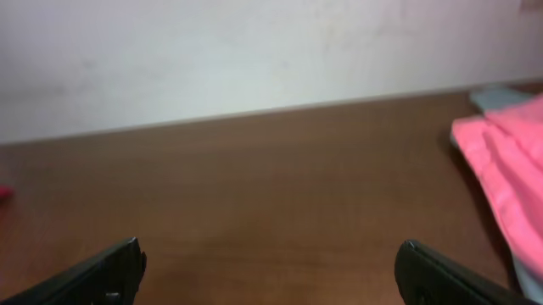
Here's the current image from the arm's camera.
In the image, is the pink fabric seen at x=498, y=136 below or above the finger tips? Above
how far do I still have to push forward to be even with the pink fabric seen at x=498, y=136 23.3 cm
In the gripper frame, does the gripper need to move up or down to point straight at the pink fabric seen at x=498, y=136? Down
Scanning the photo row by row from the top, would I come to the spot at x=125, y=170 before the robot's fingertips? Yes
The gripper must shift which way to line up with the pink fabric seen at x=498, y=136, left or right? Right
